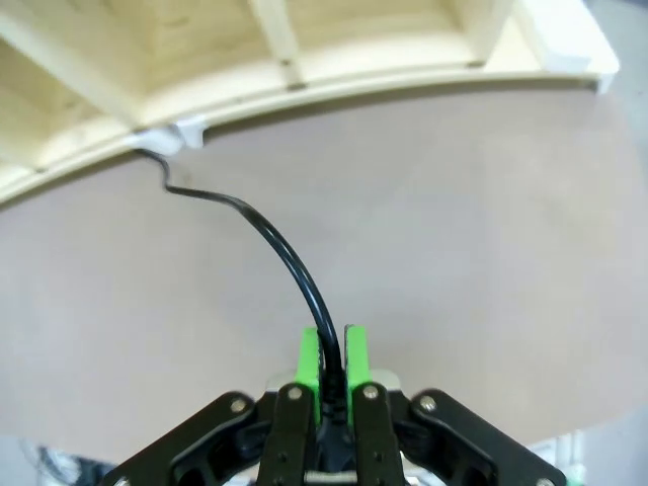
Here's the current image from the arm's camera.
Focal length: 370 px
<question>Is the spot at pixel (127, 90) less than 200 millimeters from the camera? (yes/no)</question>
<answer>No</answer>
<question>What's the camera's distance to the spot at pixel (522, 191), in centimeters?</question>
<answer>It's roughly 36.9 centimeters from the lens.</answer>
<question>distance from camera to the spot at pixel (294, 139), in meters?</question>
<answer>About 0.411 meters from the camera.</answer>
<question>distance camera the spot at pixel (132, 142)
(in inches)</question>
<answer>Roughly 15.2 inches.</answer>
